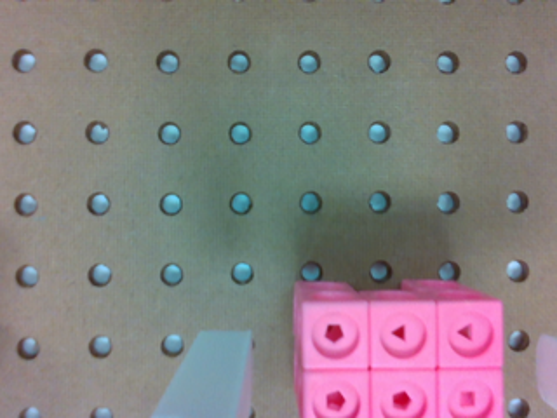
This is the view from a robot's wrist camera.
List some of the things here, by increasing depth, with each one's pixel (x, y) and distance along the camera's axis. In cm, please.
1. pink plastic block: [324, 394]; 14.6 cm
2. pink plastic block: [394, 394]; 14.8 cm
3. pink plastic block: [401, 324]; 14.8 cm
4. pink plastic block: [470, 331]; 14.9 cm
5. pink plastic block: [331, 326]; 15.0 cm
6. pink plastic block: [470, 392]; 15.1 cm

